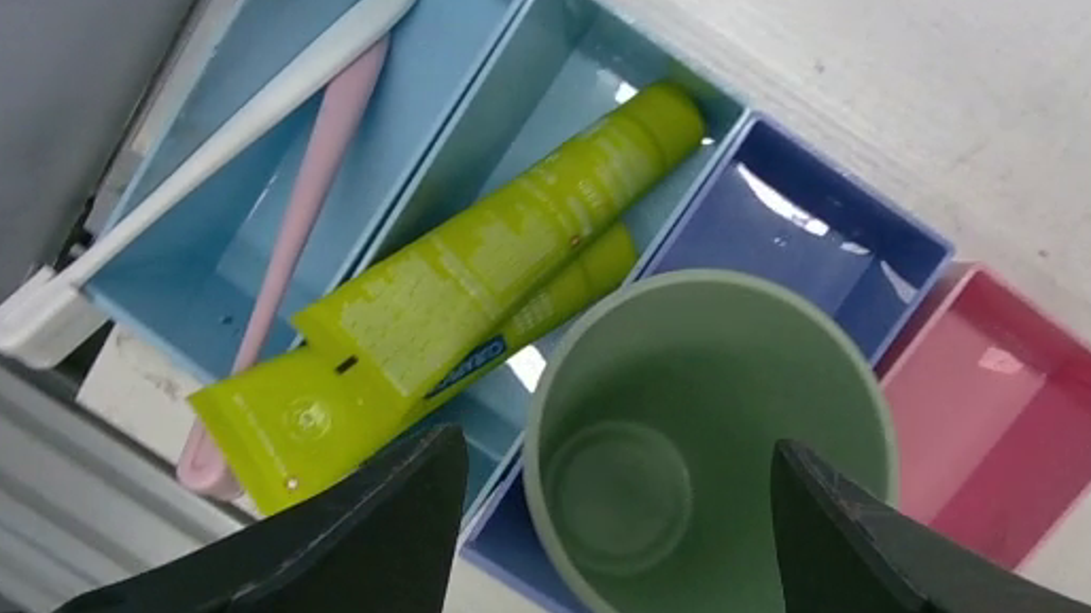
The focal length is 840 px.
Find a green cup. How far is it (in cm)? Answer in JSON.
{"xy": [669, 397], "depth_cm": 28.2}
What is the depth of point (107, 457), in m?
0.353
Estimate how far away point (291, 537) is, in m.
0.093
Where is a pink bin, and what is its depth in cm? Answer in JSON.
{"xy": [1013, 414], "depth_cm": 32.2}
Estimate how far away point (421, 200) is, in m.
0.263
